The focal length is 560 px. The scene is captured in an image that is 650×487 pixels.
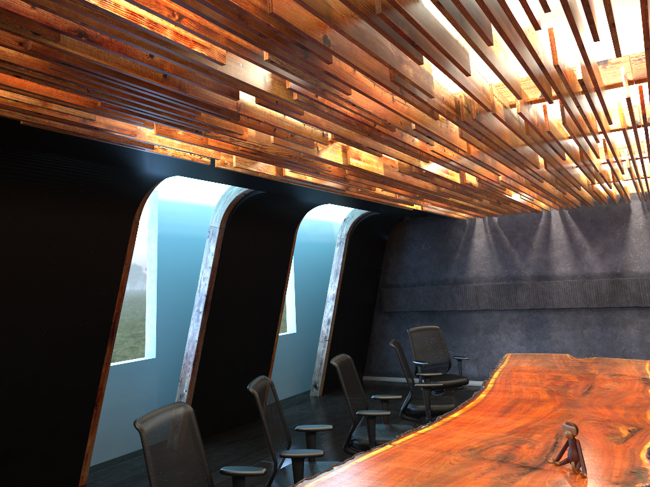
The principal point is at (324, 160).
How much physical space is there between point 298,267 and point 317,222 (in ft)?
3.83

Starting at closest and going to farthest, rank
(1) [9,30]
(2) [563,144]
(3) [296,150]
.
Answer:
(1) [9,30] → (3) [296,150] → (2) [563,144]

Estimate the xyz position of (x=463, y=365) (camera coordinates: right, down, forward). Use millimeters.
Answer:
(2496, 3702, 10019)

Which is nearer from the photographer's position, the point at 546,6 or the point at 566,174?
the point at 546,6

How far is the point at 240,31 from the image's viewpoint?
2.28 metres

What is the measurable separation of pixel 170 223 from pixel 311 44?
236 inches

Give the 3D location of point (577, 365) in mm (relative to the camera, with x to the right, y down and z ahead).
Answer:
(2947, 2396, 6486)

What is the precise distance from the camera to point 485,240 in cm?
1018

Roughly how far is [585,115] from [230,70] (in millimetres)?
2456

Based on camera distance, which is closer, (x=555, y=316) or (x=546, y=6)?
(x=546, y=6)

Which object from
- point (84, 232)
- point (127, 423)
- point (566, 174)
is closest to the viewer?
point (84, 232)

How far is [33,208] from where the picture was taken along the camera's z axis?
16.1 ft

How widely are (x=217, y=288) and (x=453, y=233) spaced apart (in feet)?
16.8

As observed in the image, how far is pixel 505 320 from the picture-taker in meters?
9.77

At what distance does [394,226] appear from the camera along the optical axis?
11146 millimetres

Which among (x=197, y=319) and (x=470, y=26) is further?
(x=197, y=319)

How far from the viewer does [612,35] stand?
8.19 ft

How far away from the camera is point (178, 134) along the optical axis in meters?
3.82

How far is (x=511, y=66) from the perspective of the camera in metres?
3.18

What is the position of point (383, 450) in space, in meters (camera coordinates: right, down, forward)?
(0.38, 1.89, 3.62)

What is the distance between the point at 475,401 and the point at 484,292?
5.34 m

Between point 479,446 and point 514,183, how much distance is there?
3.73 meters

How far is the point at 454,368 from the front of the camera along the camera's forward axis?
397 inches
